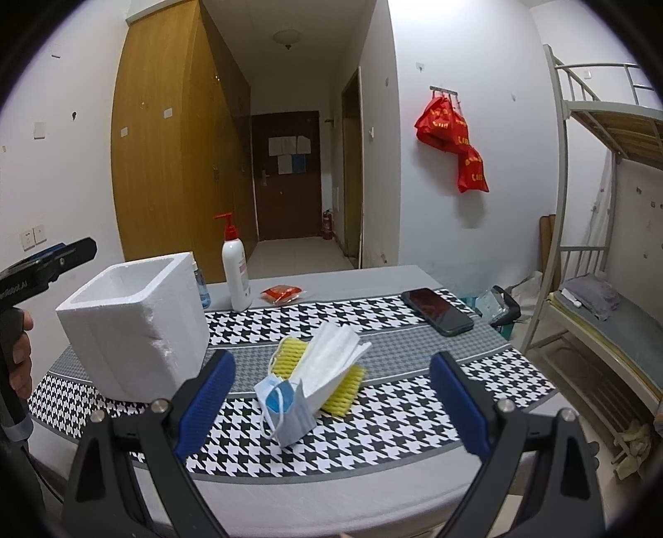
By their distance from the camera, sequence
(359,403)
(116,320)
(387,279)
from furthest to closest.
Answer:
(387,279)
(359,403)
(116,320)

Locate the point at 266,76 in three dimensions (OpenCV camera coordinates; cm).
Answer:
(-94.7, -297.3, 269.3)

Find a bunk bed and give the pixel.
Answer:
(601, 290)

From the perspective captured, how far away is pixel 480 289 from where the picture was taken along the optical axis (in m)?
1.696

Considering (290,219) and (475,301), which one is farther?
(290,219)

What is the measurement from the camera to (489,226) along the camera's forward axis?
1.501m

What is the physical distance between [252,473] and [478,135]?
1.858 metres

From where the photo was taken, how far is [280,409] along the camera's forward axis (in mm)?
183

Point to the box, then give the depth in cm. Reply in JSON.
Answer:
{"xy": [133, 331], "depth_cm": 21.4}

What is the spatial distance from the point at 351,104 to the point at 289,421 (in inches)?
118.82

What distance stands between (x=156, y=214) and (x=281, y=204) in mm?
2663

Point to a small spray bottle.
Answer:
(201, 286)

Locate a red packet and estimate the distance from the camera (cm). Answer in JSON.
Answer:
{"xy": [282, 294], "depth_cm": 52.2}

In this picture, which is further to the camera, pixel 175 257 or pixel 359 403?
pixel 175 257

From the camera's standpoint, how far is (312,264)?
9.695ft

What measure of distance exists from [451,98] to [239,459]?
180.5 cm

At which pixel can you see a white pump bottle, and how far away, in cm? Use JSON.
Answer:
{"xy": [236, 269], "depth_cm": 47.0}

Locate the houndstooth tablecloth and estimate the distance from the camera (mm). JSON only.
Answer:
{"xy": [373, 435], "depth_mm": 244}

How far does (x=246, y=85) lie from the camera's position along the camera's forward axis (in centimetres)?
264.5

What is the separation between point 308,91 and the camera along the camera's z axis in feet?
10.197

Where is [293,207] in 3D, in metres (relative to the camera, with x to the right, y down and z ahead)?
(-0.612, -1.163, 3.854)

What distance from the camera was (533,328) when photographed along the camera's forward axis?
3.578 feet

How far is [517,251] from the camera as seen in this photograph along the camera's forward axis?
1.617 meters
